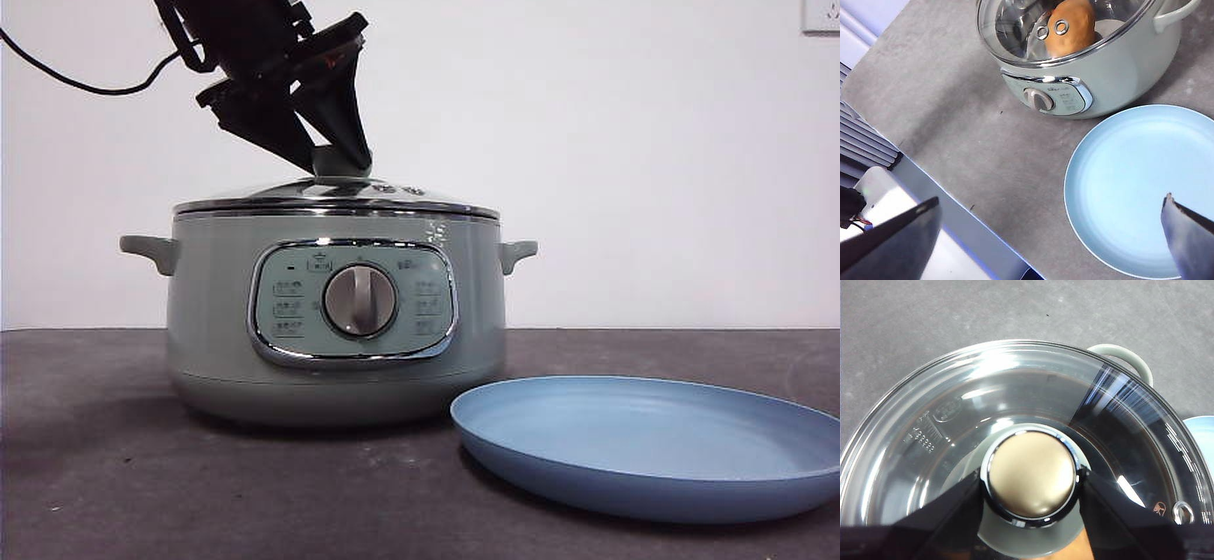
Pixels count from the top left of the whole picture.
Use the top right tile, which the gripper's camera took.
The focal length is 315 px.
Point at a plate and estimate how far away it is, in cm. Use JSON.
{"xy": [1159, 181], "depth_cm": 36.9}
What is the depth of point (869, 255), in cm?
8.5
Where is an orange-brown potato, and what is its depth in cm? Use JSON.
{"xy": [1070, 25], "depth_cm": 38.9}
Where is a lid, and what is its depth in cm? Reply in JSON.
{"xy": [1012, 20], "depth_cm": 45.4}
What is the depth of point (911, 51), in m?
0.69
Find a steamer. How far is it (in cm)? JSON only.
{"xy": [1124, 61], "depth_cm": 34.4}
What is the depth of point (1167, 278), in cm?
30.9
